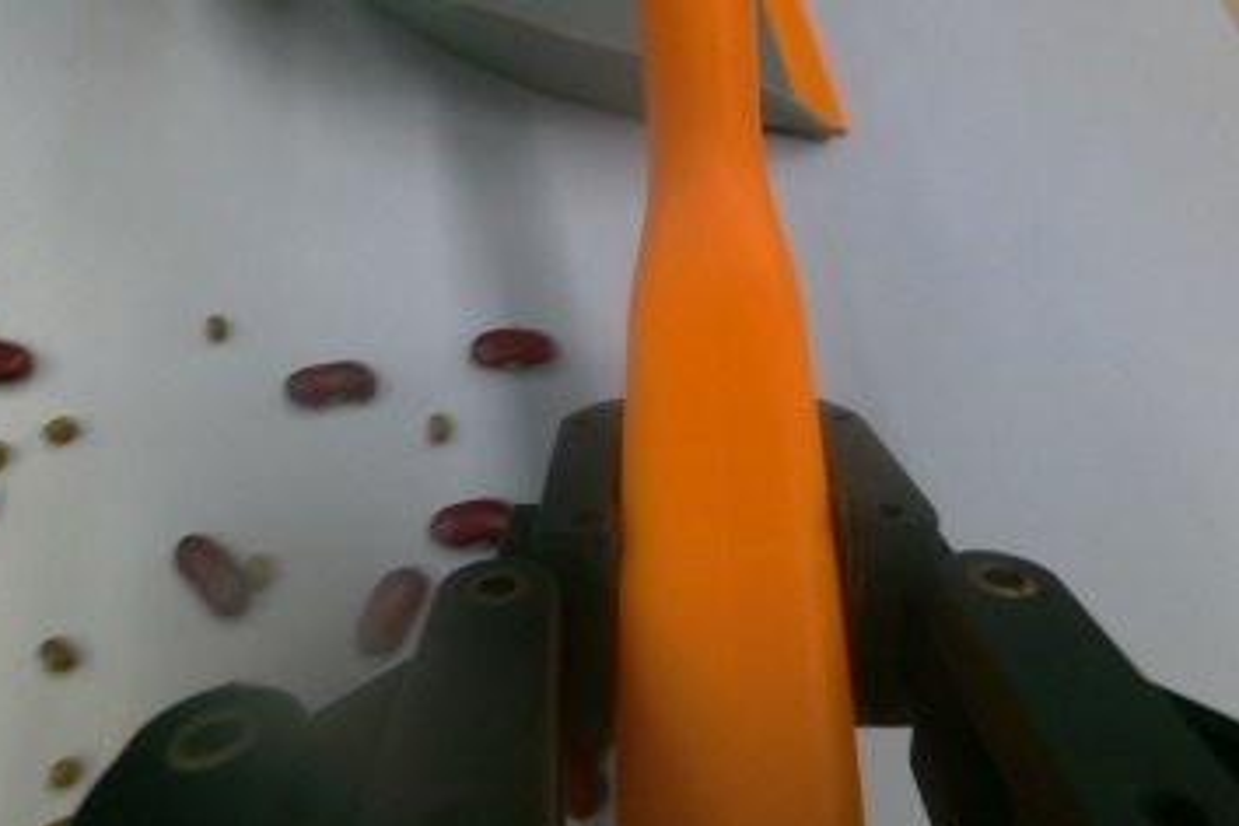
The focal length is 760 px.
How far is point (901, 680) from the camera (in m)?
0.08
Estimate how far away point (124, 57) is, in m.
0.17
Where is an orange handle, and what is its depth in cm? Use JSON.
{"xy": [736, 757], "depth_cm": 6.7}
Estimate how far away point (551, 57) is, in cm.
17.0
